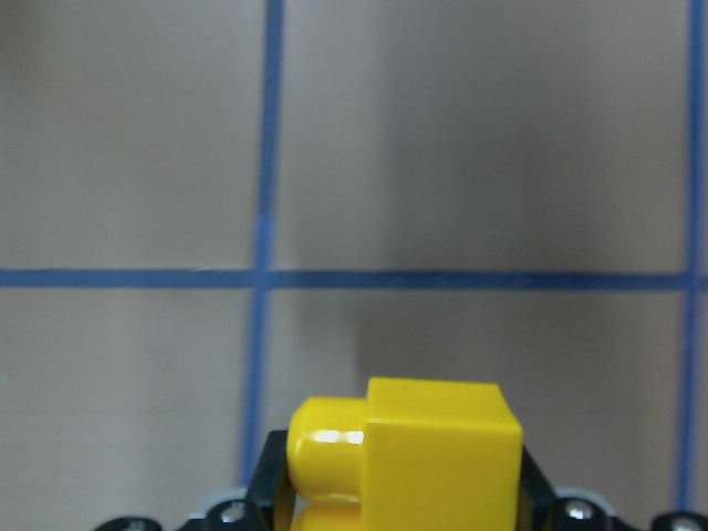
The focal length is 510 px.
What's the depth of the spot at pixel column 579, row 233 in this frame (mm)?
Approximately 297 millimeters.
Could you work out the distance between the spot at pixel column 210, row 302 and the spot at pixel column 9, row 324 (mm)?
Approximately 111 millimeters.
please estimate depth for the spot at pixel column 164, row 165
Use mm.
Approximately 300 millimeters.
